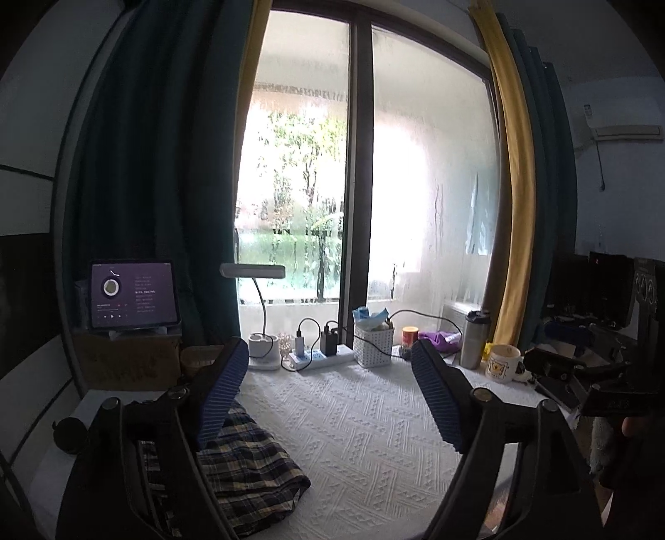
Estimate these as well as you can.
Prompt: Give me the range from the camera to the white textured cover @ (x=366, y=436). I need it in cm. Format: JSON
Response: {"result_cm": 41.3}

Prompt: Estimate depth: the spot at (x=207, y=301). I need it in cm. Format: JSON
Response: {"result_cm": 60.3}

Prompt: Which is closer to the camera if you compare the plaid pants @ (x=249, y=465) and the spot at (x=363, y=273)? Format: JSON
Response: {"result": "plaid pants @ (x=249, y=465)"}

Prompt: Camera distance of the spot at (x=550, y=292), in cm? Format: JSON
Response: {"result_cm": 96.3}

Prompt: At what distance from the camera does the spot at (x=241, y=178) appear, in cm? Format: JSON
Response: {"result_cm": 67.8}

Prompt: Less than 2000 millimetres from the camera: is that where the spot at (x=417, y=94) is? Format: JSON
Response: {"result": true}

